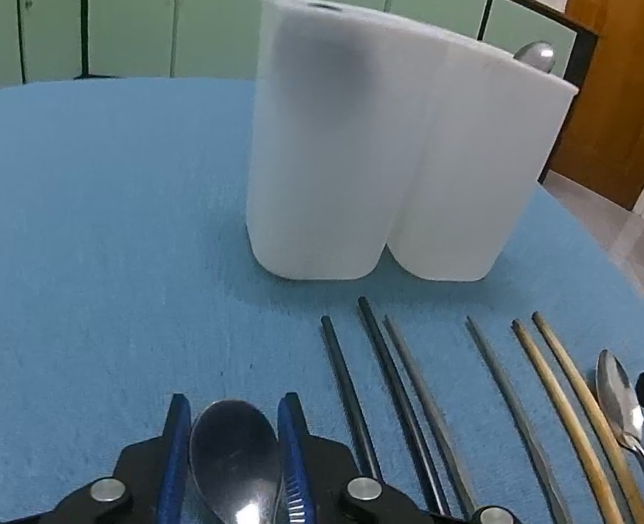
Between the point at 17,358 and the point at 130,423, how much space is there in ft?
0.18

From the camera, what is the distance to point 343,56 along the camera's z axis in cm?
14.3

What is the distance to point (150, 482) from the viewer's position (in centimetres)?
7.2

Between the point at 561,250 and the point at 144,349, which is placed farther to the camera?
the point at 561,250

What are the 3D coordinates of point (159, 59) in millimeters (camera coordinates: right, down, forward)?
(-667, -900, 1686)

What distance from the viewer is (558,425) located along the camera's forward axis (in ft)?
0.58

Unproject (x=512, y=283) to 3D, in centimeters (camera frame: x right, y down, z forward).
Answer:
(11.9, 1.2, 25.5)

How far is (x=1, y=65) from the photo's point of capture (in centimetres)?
117.5

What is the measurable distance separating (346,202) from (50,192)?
0.563ft

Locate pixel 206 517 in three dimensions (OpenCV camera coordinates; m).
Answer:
(-0.032, 0.078, 0.114)

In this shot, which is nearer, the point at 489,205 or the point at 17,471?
the point at 17,471

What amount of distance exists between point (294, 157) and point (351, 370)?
3.47 inches

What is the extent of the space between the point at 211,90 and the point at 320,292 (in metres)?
0.28

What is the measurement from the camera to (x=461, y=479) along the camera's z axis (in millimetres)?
145

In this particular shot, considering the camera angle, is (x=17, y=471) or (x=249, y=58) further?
(x=249, y=58)

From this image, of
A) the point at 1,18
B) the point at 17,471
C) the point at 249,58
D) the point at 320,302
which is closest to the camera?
the point at 17,471

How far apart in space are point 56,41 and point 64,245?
185.2 cm

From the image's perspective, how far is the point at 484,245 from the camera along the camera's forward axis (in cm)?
23.0

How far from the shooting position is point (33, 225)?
19.4 cm

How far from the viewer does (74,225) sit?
202 millimetres

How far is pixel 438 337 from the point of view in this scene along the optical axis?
20.2cm

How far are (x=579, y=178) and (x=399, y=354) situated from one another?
8.416 ft

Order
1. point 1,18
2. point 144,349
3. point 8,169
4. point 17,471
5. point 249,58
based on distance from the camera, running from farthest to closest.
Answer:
point 249,58
point 1,18
point 8,169
point 144,349
point 17,471
